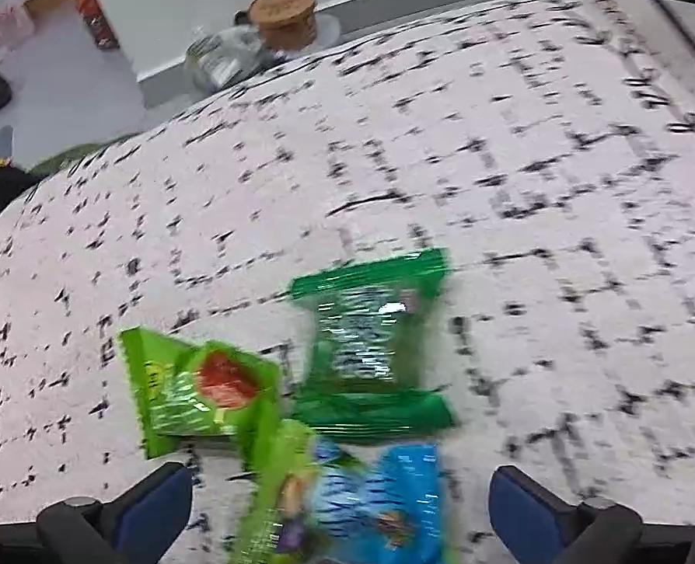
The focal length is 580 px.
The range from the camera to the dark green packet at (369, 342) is 16.3 cm.
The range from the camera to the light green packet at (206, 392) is 17.1 cm.
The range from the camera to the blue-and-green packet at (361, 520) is 14.1 cm.
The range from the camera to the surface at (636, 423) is 15.1 cm.
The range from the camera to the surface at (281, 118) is 28.0 cm.
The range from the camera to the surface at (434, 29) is 29.5 cm.
